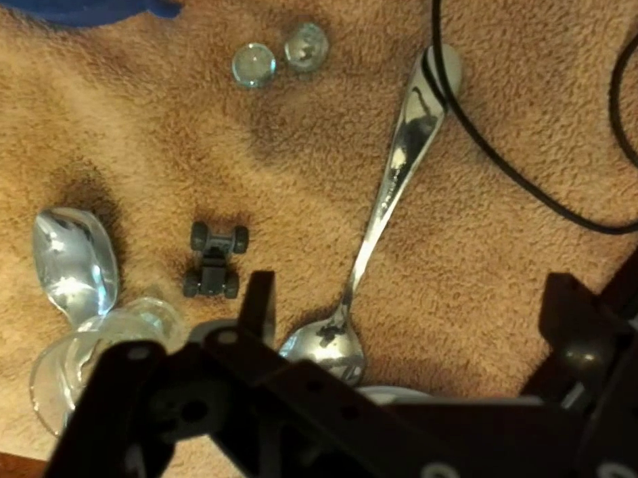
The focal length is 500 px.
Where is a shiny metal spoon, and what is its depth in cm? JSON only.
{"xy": [73, 250], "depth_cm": 22.0}
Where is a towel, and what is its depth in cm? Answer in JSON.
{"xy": [100, 120], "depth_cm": 22.5}
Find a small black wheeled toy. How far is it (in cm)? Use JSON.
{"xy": [208, 280], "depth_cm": 23.1}
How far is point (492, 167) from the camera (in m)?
0.224
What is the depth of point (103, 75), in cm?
22.0
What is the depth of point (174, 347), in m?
0.231
